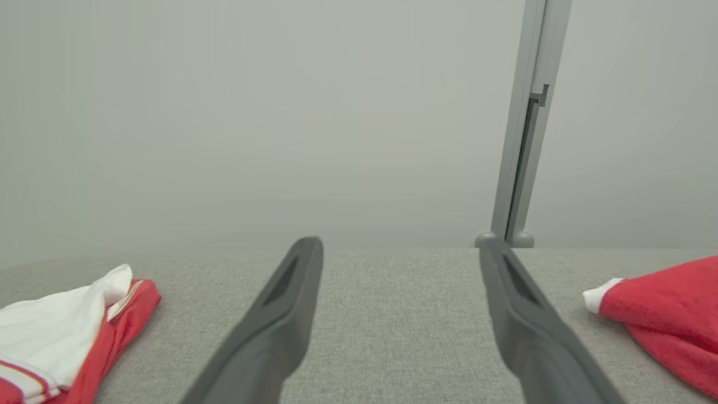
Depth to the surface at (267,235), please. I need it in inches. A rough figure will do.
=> 29 inches
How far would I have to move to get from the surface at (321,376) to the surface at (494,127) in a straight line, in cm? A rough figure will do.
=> 51 centimetres
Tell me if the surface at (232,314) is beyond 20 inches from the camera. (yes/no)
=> no
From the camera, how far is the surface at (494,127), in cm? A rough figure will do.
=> 64 centimetres
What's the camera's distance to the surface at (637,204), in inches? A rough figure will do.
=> 27 inches
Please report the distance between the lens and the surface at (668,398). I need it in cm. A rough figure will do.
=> 22 centimetres
